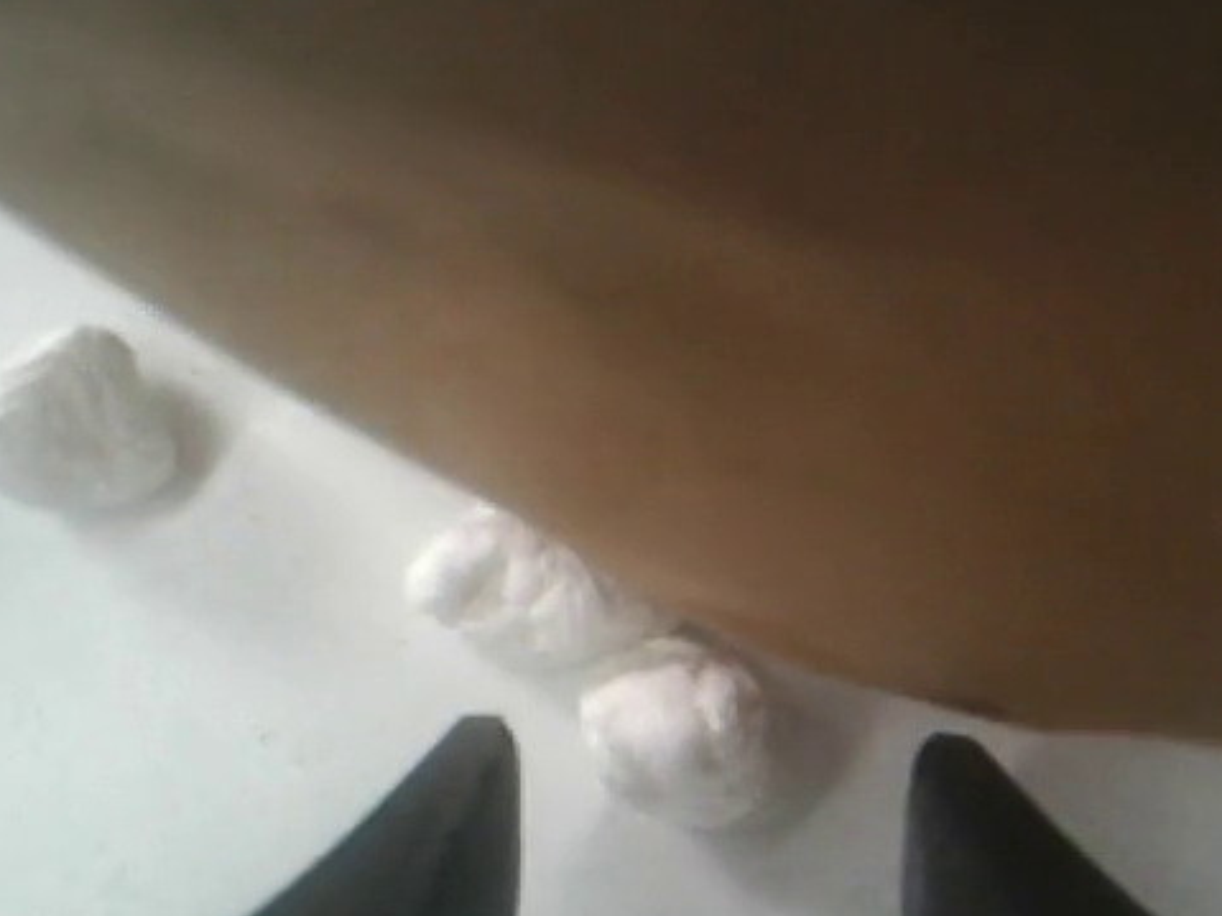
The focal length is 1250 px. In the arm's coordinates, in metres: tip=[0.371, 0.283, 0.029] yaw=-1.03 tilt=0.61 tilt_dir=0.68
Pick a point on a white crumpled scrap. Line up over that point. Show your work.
White crumpled scrap: at (677, 731)
Where the gripper would land: (719, 814)
Gap right in the picture ≈ -0.004 m
Gap up in the picture ≈ 0.008 m
Picture right, in the arm's axes = (cos(yaw), sin(yaw)) = (cos(-1.03), sin(-1.03)) = (0.515, -0.857)
Picture up, in the arm's axes = (-sin(yaw), cos(yaw)) = (0.857, 0.515)
Move = gap right · picture right + gap up · picture up = -0.004 · (0.515, -0.857) + 0.008 · (0.857, 0.515) = (0.005, 0.008) m
Goal = tip + move = (0.371, 0.283) + (0.005, 0.008) = (0.376, 0.291) m
Length of the move = √(0.005² + 0.008²) = 0.009 m
Already lined up (within 0.02 m)? 0.009 < 0.02, so yes
